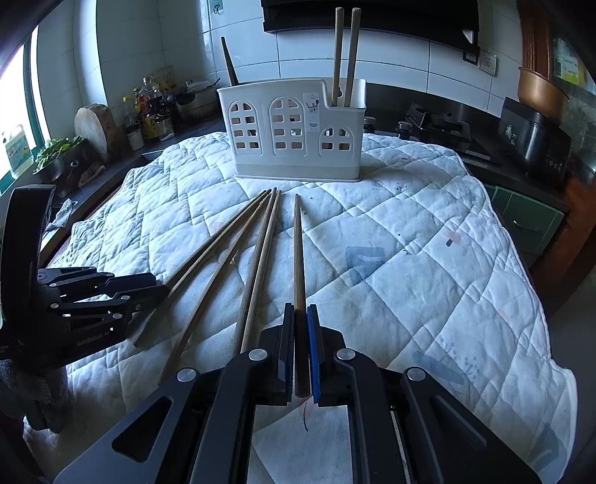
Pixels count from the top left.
Please compute the straight-line distance between pixel (295,429) and pixel (162,302). (Unit: m)
Answer: 0.150 meters
From where the camera is, is pixel (251,182) the more distant one compared to pixel (318,351)?
Answer: Yep
Any idea how far pixel (420,79) is from pixel (318,351)? (Unit: m)
Answer: 1.099 meters
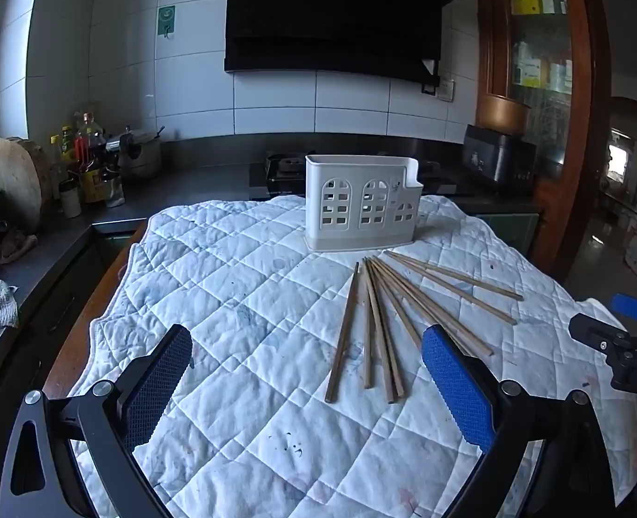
Please compute the straight-line distance between pixel (522,349) and pixel (542,197). (Unit: m)
Answer: 0.994 meters
From where the camera is, is pixel (464,51) the more distant one compared to pixel (522,349)?
Answer: Yep
Any idea how far pixel (500,48) is from pixel (530,221)? (Unit: m)
Answer: 0.862 meters
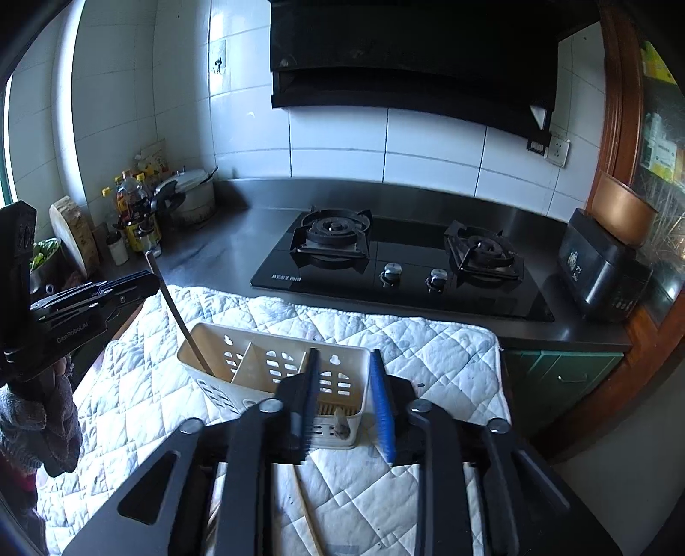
Please compute the straight-line distance between pixel (446,288) and pixel (521,104). (Unit: m)
Answer: 0.649 meters
From where the camera is, is pixel (350,506) the more distant one compared to pixel (446,288)?
Answer: Nope
Any idea how far pixel (206,385) is from pixel (281,244)? (Unit: m)
Answer: 0.528 meters
